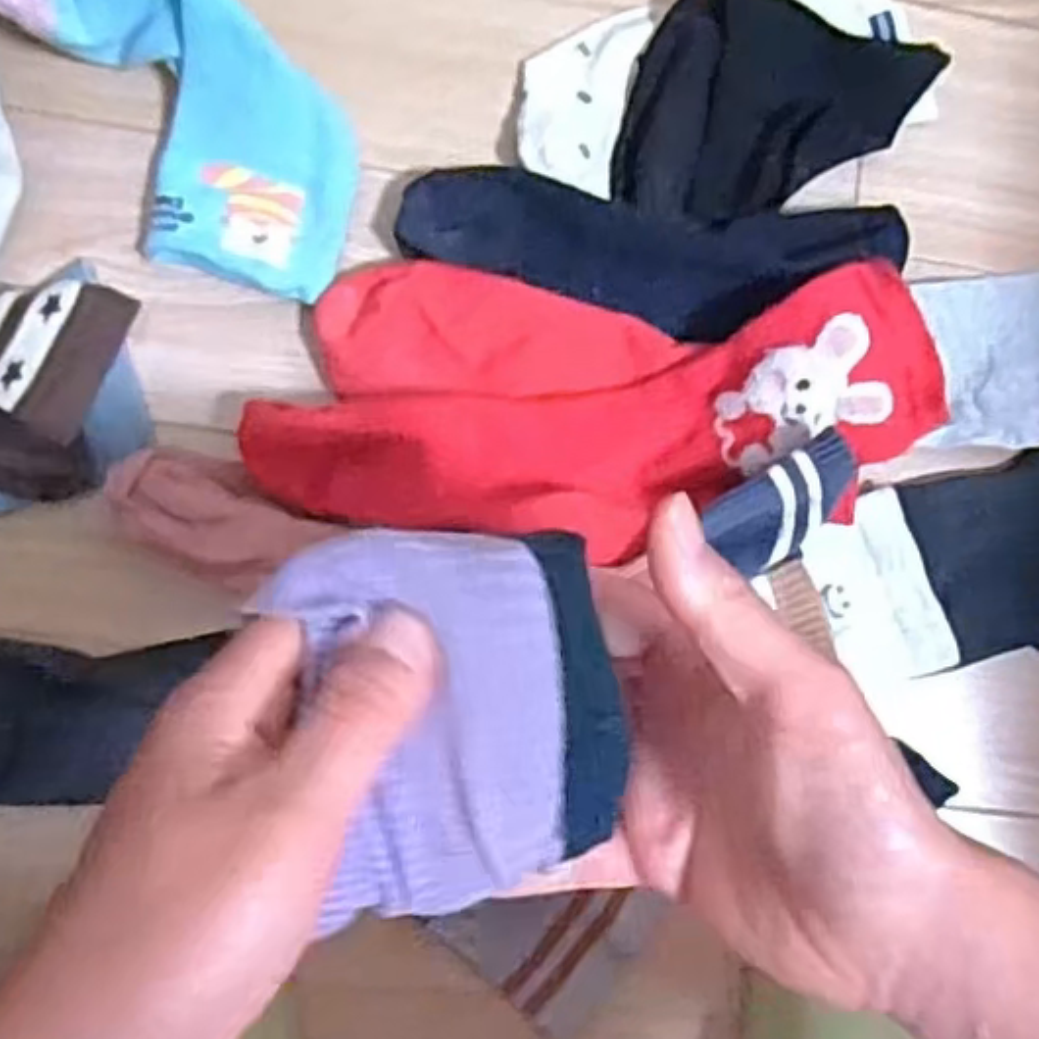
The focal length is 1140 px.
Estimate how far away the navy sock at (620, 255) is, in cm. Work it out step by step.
Edge pixels: (396, 216), (902, 271)
Physical size ≈ 21.8 cm
Apparent size = √((902 - 396)² + (271 - 216)²) = 509 px
Depth = focal length · physical size / apparent size = 1140 · 21.8 / 509 = 48.8 cm
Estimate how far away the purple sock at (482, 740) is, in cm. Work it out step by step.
Edge pixels: (370, 530), (451, 913)
Physical size ≈ 9.8 cm
Apparent size = √((451 - 370)² + (913 - 530)²) = 391 px
Depth = focal length · physical size / apparent size = 1140 · 9.8 / 391 = 28.6 cm
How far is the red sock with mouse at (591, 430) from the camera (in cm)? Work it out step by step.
Edge pixels: (243, 407), (948, 416)
Physical size ≈ 29.2 cm
Apparent size = √((948 - 243)² + (416 - 407)²) = 705 px
Depth = focal length · physical size / apparent size = 1140 · 29.2 / 705 = 47.2 cm
